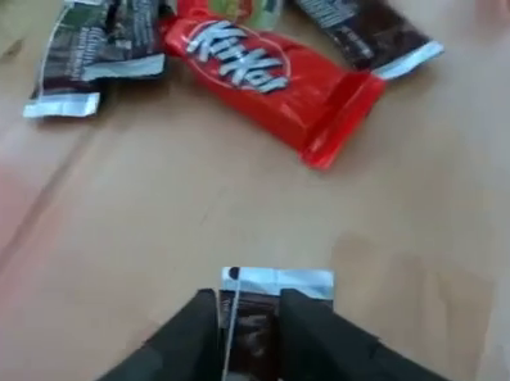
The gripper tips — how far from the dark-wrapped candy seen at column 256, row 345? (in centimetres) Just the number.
1.7

